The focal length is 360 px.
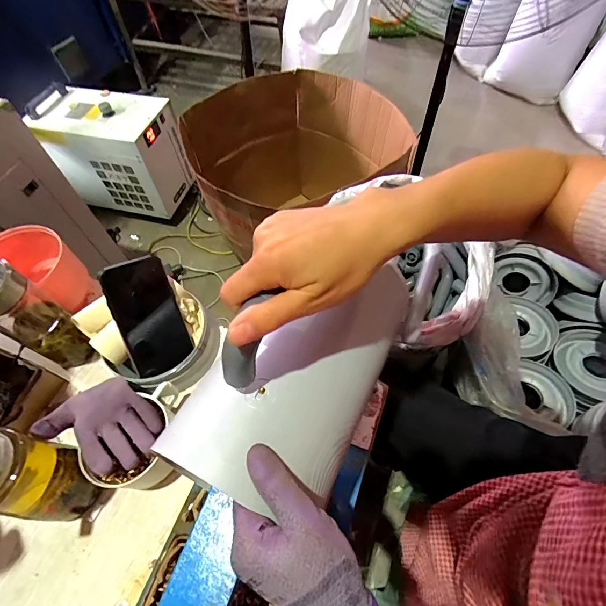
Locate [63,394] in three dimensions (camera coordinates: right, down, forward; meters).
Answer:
(-0.372, 0.142, 0.554)

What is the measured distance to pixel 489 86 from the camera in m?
2.018

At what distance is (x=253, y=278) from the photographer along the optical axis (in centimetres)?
23.9

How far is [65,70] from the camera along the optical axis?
1851 mm

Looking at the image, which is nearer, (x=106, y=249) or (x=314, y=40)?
(x=106, y=249)

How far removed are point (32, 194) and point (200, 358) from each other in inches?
32.73

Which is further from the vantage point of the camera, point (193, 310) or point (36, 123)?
point (36, 123)

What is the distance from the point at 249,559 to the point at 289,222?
0.735ft

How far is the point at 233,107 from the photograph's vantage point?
51.28 inches

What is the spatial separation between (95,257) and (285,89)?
879 millimetres

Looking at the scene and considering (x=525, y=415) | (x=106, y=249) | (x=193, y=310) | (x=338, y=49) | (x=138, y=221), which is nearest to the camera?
(x=193, y=310)

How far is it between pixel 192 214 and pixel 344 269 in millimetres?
1634

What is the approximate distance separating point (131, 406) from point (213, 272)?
3.566ft

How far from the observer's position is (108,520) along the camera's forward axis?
1.476 feet

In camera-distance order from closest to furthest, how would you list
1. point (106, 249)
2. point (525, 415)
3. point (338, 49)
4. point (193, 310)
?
1. point (193, 310)
2. point (525, 415)
3. point (106, 249)
4. point (338, 49)

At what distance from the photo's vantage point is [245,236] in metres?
1.031

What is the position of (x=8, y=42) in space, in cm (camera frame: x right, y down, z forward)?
(-135.7, -120.1, 164.4)

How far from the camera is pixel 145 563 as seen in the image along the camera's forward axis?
430mm

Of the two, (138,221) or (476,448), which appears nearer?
(476,448)

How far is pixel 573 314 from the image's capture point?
84.8 cm

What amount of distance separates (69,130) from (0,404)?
1.266 meters

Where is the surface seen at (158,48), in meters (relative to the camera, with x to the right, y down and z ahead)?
(-0.911, -1.607, 2.251)

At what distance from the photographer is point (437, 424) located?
0.578 meters
